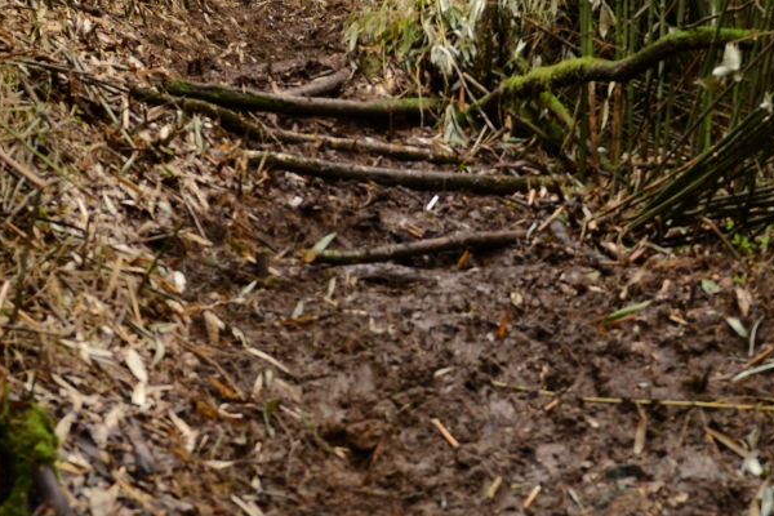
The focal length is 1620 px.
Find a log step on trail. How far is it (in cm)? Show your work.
Pixel: (299, 103)
Endpoints: (134, 90), (441, 115)
Span in the image = √((441 - 134)² + (115 - 90)²) = 308 px
Physical span ≈ 75.1 cm
Depth = focal length × physical span / span in the image = 1620 × 75.1 / 308 = 395.0 cm
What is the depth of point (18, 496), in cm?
214.7
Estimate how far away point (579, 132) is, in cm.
356.8
